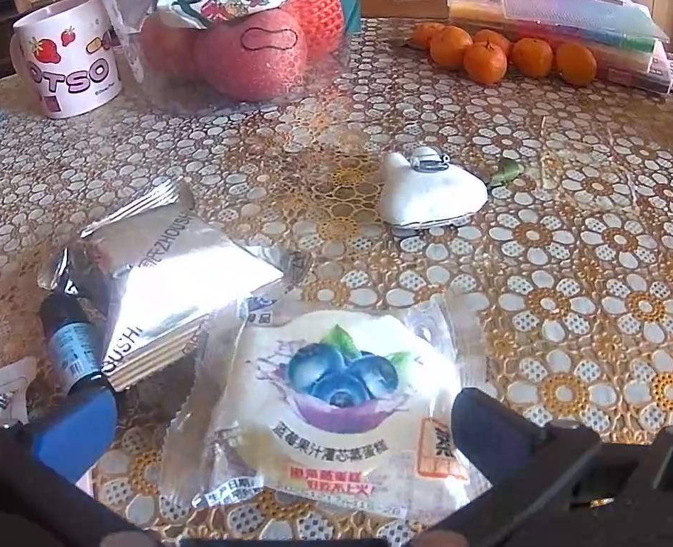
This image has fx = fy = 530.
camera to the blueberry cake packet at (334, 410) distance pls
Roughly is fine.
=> The blueberry cake packet at (334, 410) appears at a camera distance of 14 centimeters.
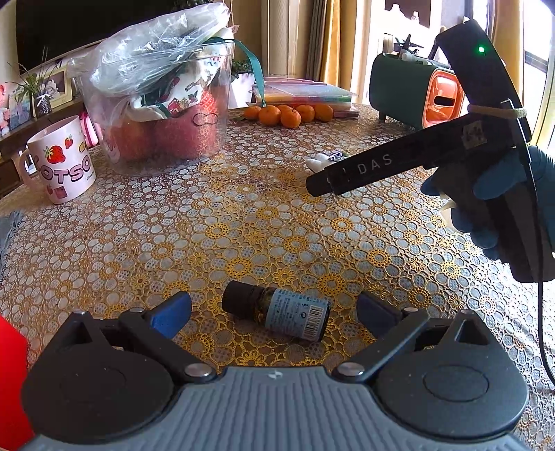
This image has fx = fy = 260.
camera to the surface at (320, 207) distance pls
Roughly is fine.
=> The surface at (320, 207) appears at a camera distance of 24 centimeters.
